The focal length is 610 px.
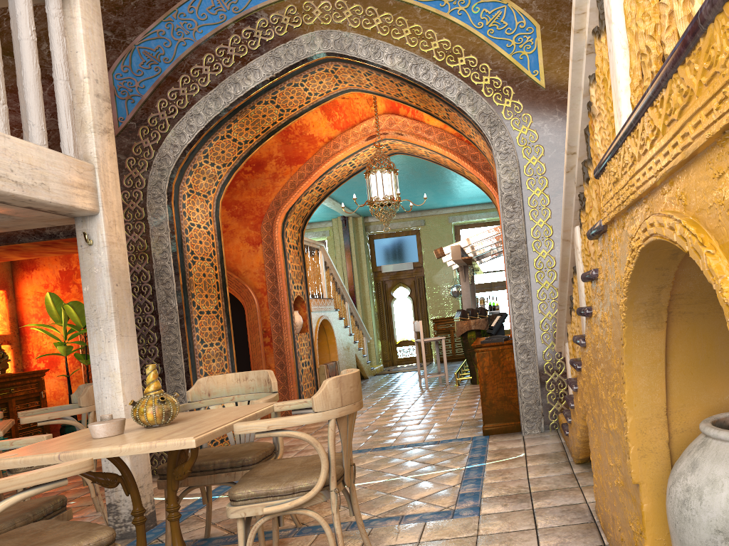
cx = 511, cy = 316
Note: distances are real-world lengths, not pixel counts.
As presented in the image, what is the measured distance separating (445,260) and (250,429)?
9.58m

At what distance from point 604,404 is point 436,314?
14806 mm

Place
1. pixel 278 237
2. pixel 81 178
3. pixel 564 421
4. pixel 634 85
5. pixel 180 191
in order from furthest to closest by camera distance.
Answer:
pixel 278 237 → pixel 180 191 → pixel 564 421 → pixel 81 178 → pixel 634 85

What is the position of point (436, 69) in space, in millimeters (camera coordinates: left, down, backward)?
(855, -2680, -6568)

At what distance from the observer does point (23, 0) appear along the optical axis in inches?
159

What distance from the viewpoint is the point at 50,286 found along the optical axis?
985 centimetres

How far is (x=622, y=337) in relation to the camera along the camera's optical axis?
231 centimetres

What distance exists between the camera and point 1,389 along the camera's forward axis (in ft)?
28.5

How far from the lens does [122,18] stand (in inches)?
261

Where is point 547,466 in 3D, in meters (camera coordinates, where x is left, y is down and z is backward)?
(-0.35, 1.31, -5.27)

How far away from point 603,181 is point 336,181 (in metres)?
9.10

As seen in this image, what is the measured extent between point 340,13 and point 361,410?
19.1ft

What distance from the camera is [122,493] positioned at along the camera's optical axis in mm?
4592

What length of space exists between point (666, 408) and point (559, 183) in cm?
466

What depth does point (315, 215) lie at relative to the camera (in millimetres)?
16381

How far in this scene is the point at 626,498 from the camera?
2.73m

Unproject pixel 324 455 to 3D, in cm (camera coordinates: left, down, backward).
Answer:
(94, 71, -310)

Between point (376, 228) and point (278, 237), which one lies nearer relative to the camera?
point (278, 237)

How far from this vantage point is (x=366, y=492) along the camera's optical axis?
5111 mm

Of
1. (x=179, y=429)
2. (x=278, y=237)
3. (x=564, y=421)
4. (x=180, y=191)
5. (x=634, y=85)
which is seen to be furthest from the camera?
(x=278, y=237)

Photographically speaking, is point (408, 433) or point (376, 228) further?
point (376, 228)

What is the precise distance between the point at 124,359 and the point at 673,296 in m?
4.31

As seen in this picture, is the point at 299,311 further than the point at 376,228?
No
